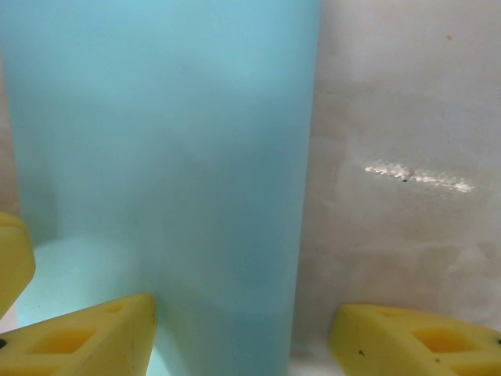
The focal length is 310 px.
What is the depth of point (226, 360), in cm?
8.8
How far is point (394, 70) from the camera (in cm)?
6.8
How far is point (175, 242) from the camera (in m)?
0.08
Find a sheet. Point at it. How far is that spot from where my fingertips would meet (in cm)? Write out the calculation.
Where the fingertips would meet: at (252, 307), depth ≈ 9.3 cm
Sheet: at (156, 157), depth ≈ 7.8 cm
Forward = object depth - fingertip depth = 7.8 - 9.3 = -1.5 cm
Right of the fingertips ≈ -2.4 cm
Down from the fingertips ≈ -4.4 cm
Straight-line distance = √(forward² + right² + down²) = √((-1.5)² + (-2.4)² + (-4.4)²) = 5.2 cm
